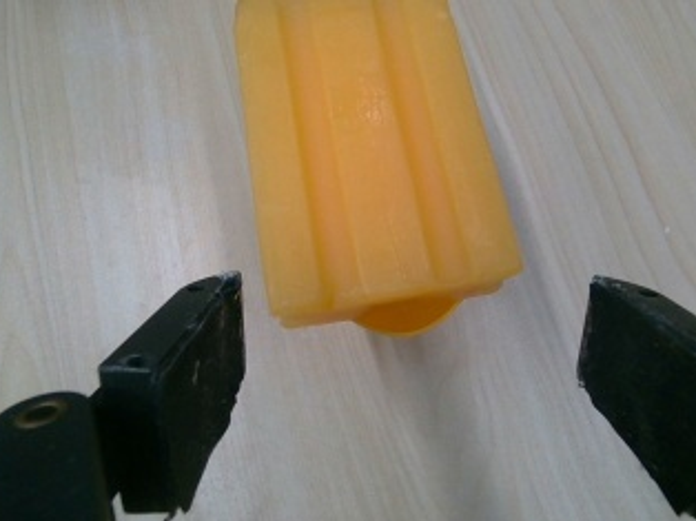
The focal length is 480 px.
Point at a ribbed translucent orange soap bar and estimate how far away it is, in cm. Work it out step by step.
Position in the image: (386, 236)
Endpoints: (254, 175), (489, 148)
Size in the image = √((489 - 254)² + (175 - 148)²) = 237 px
Real size ≈ 7.0 cm
Distance from the camera = focal length × real size / size in the image = 480 × 7.0 / 237 = 14.2 cm
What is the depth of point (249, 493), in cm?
19.6
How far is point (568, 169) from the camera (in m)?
0.234
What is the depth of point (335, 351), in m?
0.211
